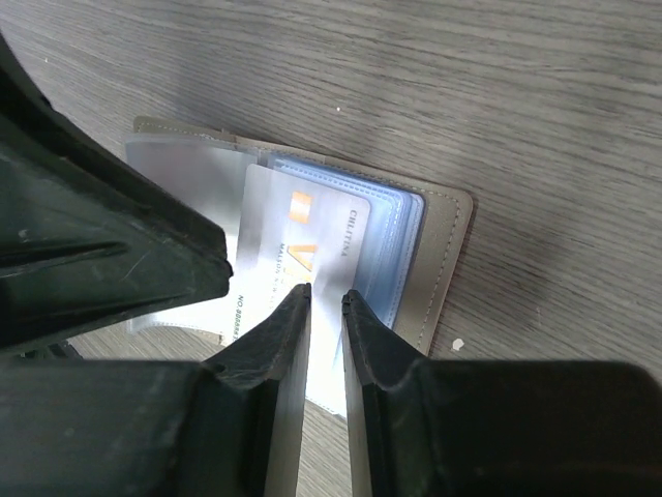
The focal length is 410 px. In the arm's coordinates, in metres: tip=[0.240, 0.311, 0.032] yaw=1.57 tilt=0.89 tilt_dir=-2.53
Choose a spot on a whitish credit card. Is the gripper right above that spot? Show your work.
Whitish credit card: at (302, 228)
Spot straight below the gripper: (331, 294)
Error right in the image ≈ -0.012 m
Error up in the image ≈ 0.024 m
Image right, in the arm's axes = (cos(yaw), sin(yaw)) = (cos(1.57), sin(1.57)) = (0.001, 1.000)
Image up, in the arm's axes = (-sin(yaw), cos(yaw)) = (-1.000, 0.001)
Move = error right × image right + error up × image up = -0.012 × (0.001, 1.000) + 0.024 × (-1.000, 0.001) = (-0.024, -0.012) m
Target = tip + move = (0.240, 0.311) + (-0.024, -0.012) = (0.216, 0.299) m
Distance to move = √((-0.024)² + (-0.012)²) = 0.027 m
Lined up (within 0.02 m)? 0.027 ≥ 0.02, so no
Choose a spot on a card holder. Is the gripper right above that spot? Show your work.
Card holder: at (449, 206)
Spot straight below the gripper: (331, 294)
Error right in the image ≈ 0.039 m
Error up in the image ≈ 0.034 m
Image right, in the arm's axes = (cos(yaw), sin(yaw)) = (cos(1.57), sin(1.57)) = (0.001, 1.000)
Image up, in the arm's axes = (-sin(yaw), cos(yaw)) = (-1.000, 0.001)
Move = error right × image right + error up × image up = 0.039 × (0.001, 1.000) + 0.034 × (-1.000, 0.001) = (-0.034, 0.039) m
Target = tip + move = (0.240, 0.311) + (-0.034, 0.039) = (0.206, 0.350) m
Distance to move = √((-0.034)² + 0.039²) = 0.052 m
Lined up (within 0.02 m)? 0.052 ≥ 0.02, so no
